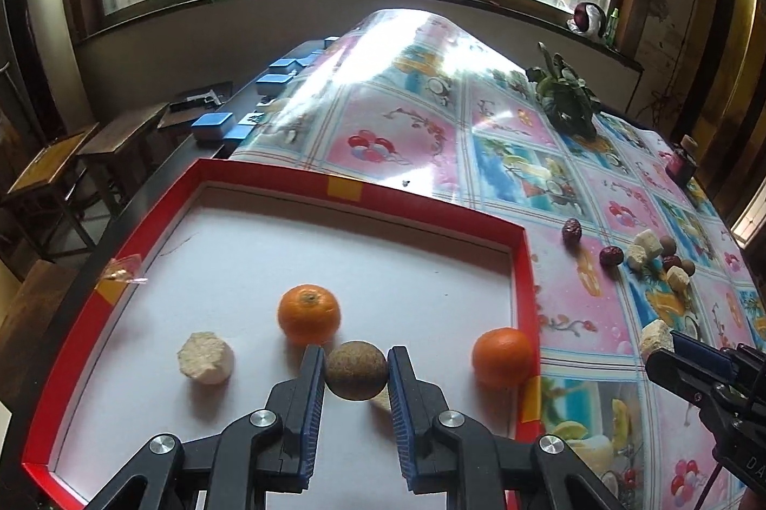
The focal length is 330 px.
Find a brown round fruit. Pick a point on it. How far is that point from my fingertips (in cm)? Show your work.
Where the fingertips would meet: at (353, 364), depth ~ 13.1 cm
Brown round fruit: at (357, 368), depth ~ 10.9 cm
Ahead = object depth - fingertip depth = 10.9 - 13.1 = -2.2 cm
Right of the fingertips ~ 0.1 cm
Down from the fingertips ~ -0.5 cm
Distance = sqrt(ahead**2 + right**2 + down**2) = sqrt((-2.2)**2 + 0.1**2 + (-0.5)**2) = 2.3 cm
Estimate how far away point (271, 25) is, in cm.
100.8
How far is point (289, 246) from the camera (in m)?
0.224
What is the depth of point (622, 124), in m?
0.482
